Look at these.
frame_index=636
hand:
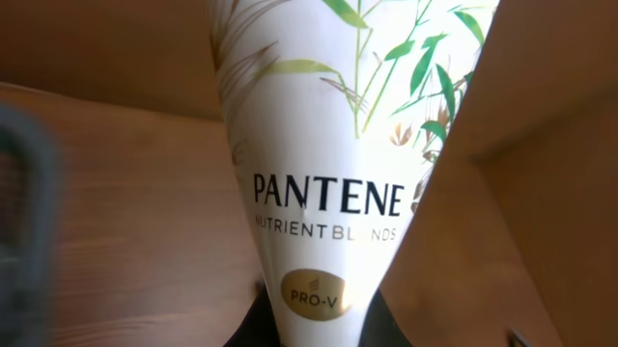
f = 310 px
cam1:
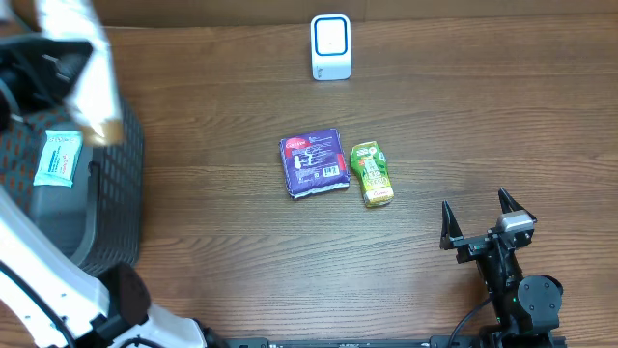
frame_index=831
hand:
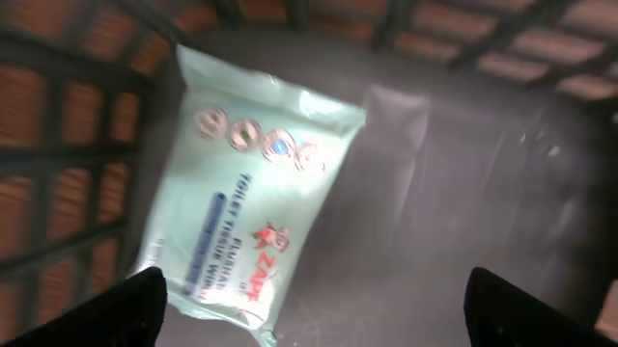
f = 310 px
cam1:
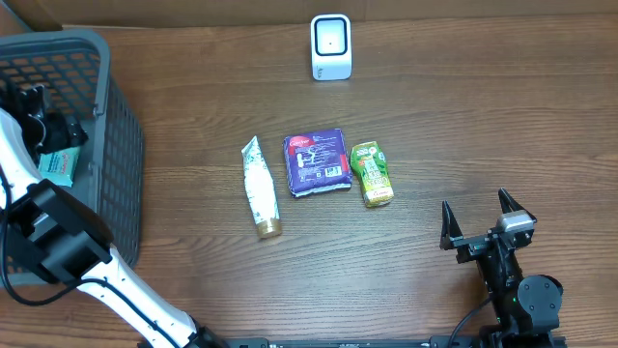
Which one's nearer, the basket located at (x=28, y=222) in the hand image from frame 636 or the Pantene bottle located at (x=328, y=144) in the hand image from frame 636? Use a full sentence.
The basket located at (x=28, y=222) in the hand image from frame 636 and the Pantene bottle located at (x=328, y=144) in the hand image from frame 636 differ in depth, and the closer of them is the Pantene bottle.

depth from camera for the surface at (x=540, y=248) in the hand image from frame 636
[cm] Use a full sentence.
The surface at (x=540, y=248) in the hand image from frame 636 is at a depth of 99.8 centimeters.

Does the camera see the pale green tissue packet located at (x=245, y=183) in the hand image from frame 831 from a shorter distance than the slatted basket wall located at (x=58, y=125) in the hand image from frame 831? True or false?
false

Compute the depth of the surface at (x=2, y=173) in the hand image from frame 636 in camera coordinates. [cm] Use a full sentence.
Relative to the camera, the surface at (x=2, y=173) in the hand image from frame 636 sits at a depth of 45.0 centimeters.

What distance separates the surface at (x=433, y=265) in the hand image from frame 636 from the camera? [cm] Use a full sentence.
The range from the camera to the surface at (x=433, y=265) in the hand image from frame 636 is 80.1 centimeters.

